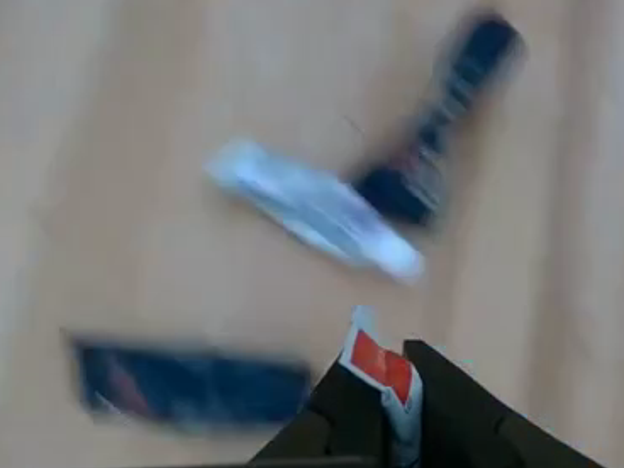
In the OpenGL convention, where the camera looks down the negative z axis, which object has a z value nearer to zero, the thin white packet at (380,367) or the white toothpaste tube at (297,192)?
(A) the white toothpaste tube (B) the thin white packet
B
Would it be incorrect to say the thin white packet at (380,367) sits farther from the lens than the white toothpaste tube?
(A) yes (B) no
A
